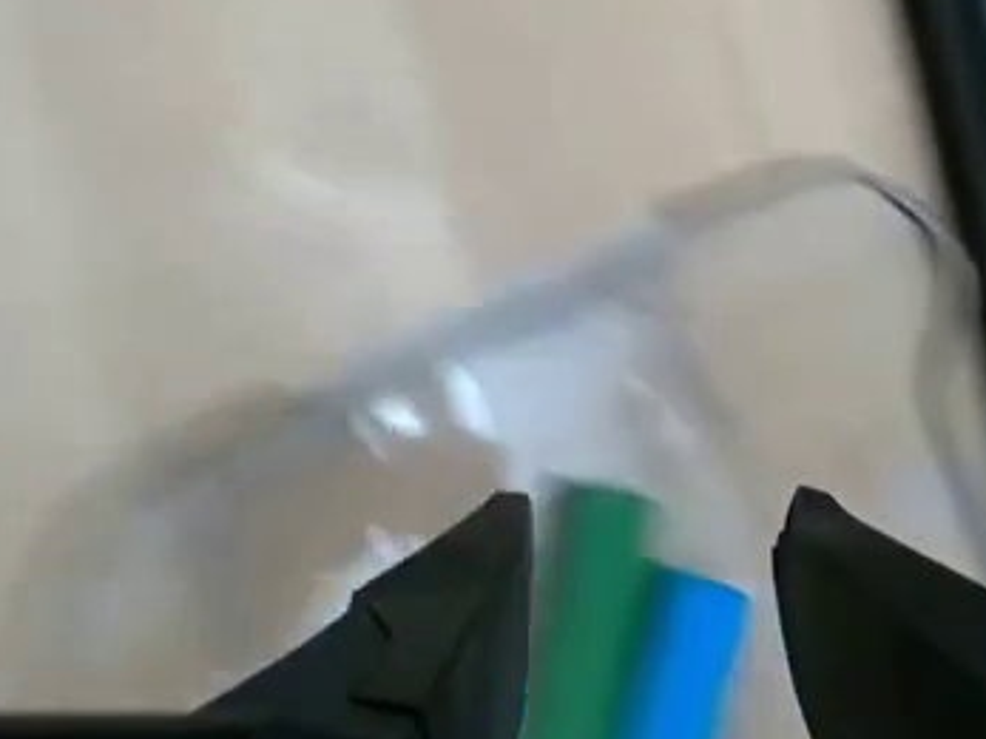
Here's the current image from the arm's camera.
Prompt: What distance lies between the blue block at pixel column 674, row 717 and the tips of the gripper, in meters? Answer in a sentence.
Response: The distance from the fingertips to the blue block at pixel column 674, row 717 is 0.153 m.

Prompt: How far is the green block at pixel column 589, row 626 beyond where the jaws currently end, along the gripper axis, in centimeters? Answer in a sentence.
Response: Depth-wise, along the approach, the green block at pixel column 589, row 626 lies in front of the fingers by 10.9 cm.

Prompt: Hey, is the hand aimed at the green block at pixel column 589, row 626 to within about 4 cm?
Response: no

